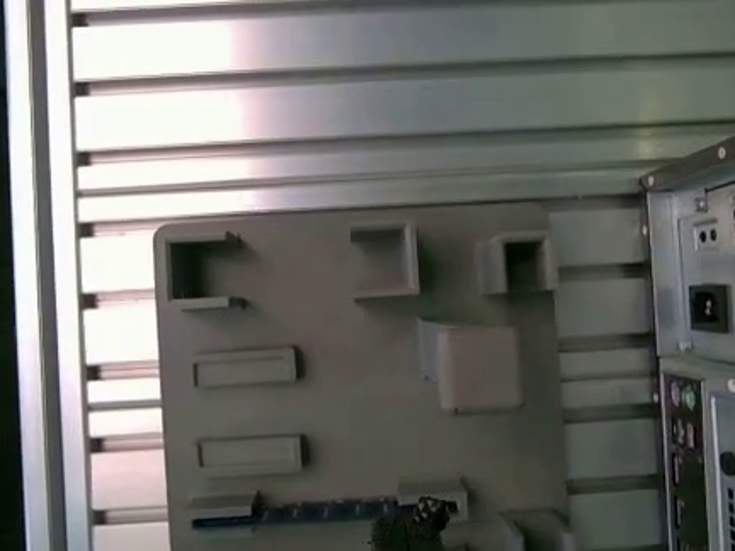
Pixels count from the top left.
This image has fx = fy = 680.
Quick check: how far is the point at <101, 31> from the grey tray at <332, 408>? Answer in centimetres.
The actual distance between the point at <101, 31> and the grey tray at <332, 408> is close to 24.9 centimetres.
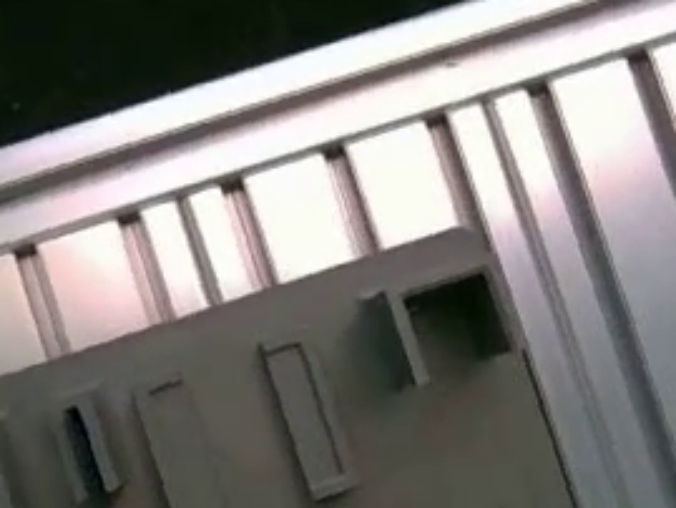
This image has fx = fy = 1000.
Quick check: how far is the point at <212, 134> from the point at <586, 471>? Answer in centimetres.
The actual distance between the point at <212, 134> and the point at <586, 471> is close to 18.5 centimetres.
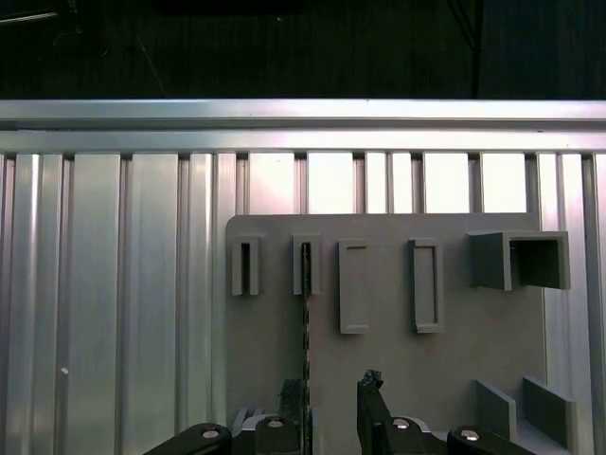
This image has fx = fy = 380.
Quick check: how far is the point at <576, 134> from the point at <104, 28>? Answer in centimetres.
The actual distance between the point at <576, 134> and the point at <104, 28> is close to 122.1 centimetres.
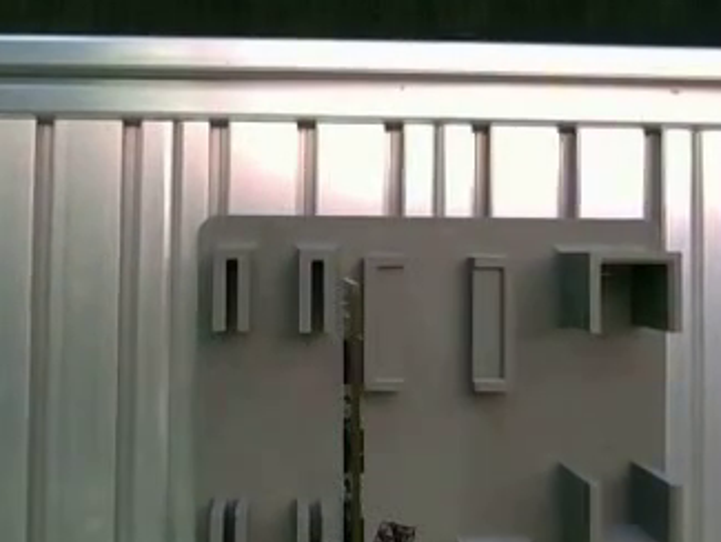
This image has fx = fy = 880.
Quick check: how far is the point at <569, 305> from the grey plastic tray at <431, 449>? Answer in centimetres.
The actual distance between the point at <569, 305> and the grey plastic tray at <431, 449> is close to 8.7 centimetres.
